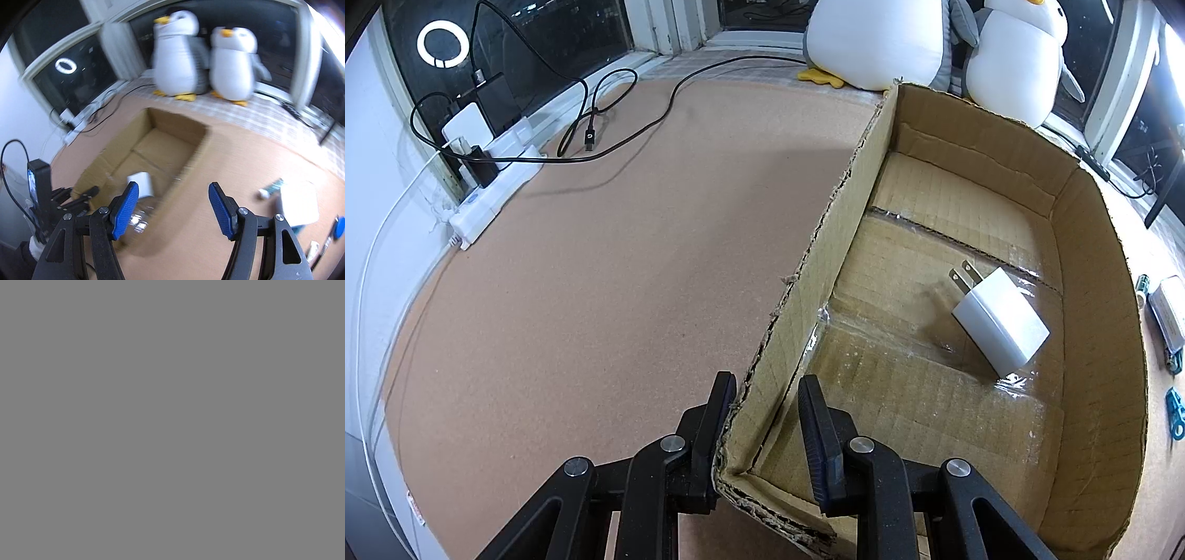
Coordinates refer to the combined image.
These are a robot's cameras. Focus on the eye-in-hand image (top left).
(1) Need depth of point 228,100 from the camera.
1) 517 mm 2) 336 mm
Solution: 2) 336 mm
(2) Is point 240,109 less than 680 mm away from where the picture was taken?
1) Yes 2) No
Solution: 1) Yes
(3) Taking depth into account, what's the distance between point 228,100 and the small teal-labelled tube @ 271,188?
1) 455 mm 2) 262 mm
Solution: 2) 262 mm
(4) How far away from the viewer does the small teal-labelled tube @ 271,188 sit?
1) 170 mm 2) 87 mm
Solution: 1) 170 mm
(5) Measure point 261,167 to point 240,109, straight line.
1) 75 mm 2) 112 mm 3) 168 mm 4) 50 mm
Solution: 3) 168 mm
